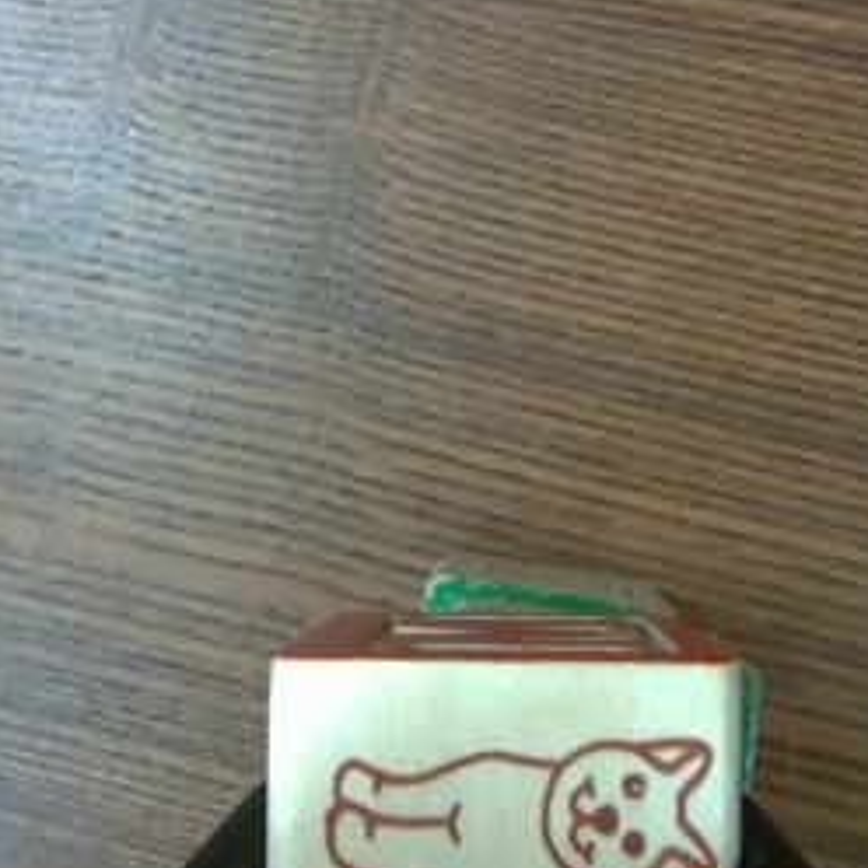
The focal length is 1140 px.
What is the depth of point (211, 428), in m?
0.170
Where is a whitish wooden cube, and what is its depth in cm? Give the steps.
Pixel: (502, 817)
Endpoints: (271, 836), (736, 836)
Size in pixels = 736 − 271 = 465 px
True size ≈ 3.2 cm
Depth = focal length × true size / size in pixels = 1140 × 3.2 / 465 = 7.8 cm
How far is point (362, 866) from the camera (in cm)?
7.8
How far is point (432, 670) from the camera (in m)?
0.079
